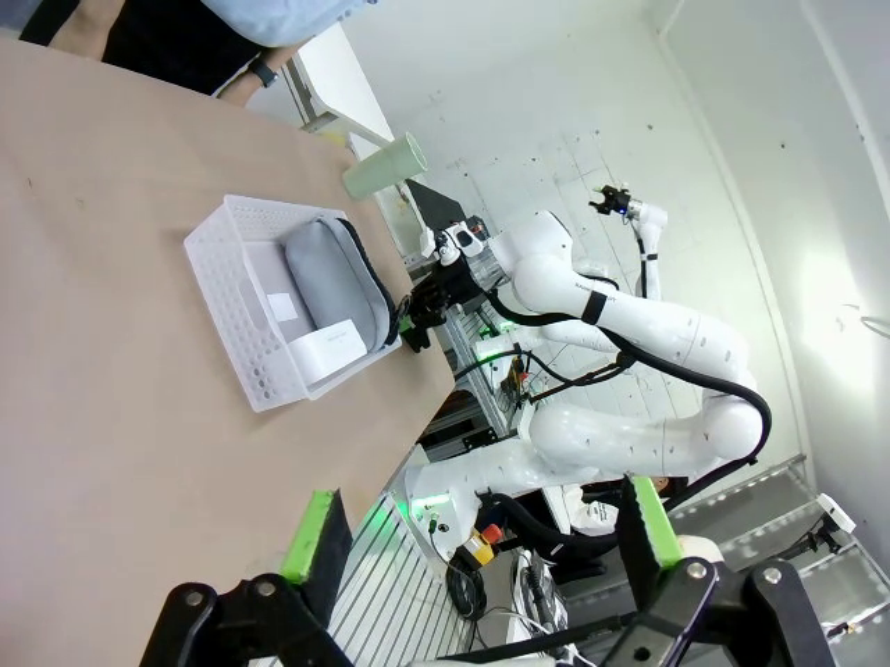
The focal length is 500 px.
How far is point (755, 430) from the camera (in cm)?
68.5
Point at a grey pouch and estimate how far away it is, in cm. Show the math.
Position in the image: (338, 284)
Endpoints: (307, 224), (374, 350)
Apparent size = √((374 − 307)² + (350 − 224)²) = 143 px
True size ≈ 18.8 cm
Depth = focal length × true size ÷ apparent size = 500 × 18.8 ÷ 143 = 65.7 cm
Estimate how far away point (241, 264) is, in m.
0.441
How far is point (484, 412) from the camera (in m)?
2.236
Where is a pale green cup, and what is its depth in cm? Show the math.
Position in the image: (399, 160)
Endpoints: (347, 187), (420, 150)
Apparent size = √((420 − 347)² + (187 − 150)²) = 82 px
True size ≈ 16.6 cm
Depth = focal length × true size ÷ apparent size = 500 × 16.6 ÷ 82 = 101.2 cm
